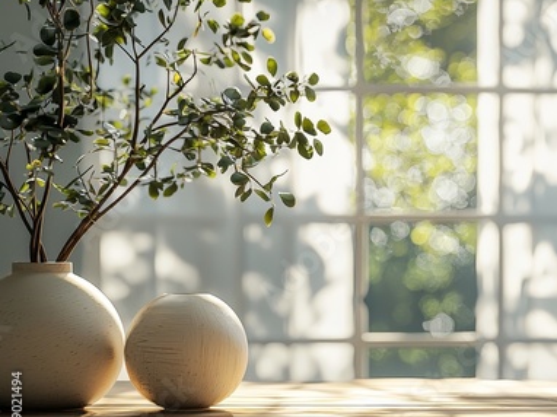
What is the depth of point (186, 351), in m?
1.380
